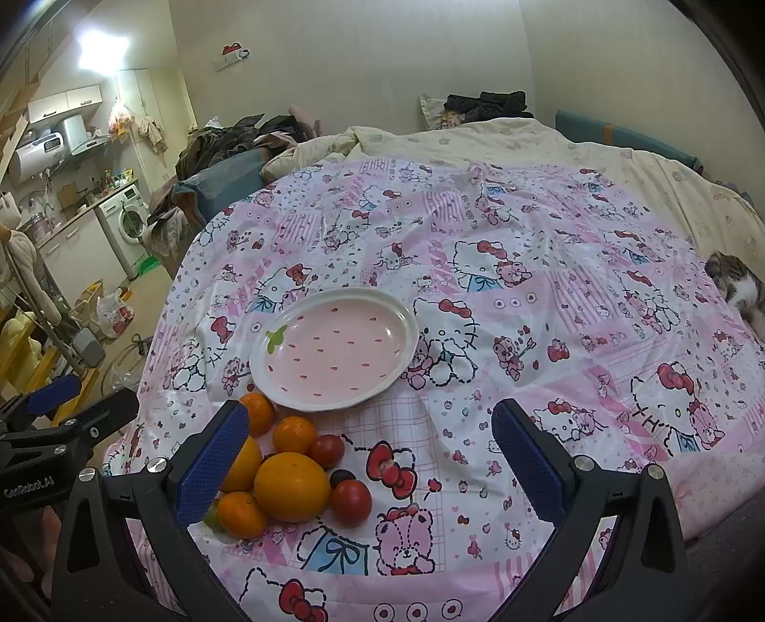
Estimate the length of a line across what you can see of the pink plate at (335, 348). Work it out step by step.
True size ≈ 19.5 cm
Edge pixels: (253, 376), (415, 322)
Size in pixels = √((415 − 253)² + (376 − 322)²) = 171 px
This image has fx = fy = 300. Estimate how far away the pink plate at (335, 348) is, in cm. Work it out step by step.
Depth = focal length × true size / size in pixels = 300 × 19.5 / 171 = 34.2 cm
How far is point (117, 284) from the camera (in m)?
1.882
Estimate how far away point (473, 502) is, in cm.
18.1
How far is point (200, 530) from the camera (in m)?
0.188
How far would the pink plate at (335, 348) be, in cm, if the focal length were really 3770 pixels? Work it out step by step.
Depth = focal length × true size / size in pixels = 3770 × 19.5 / 171 = 429.9 cm
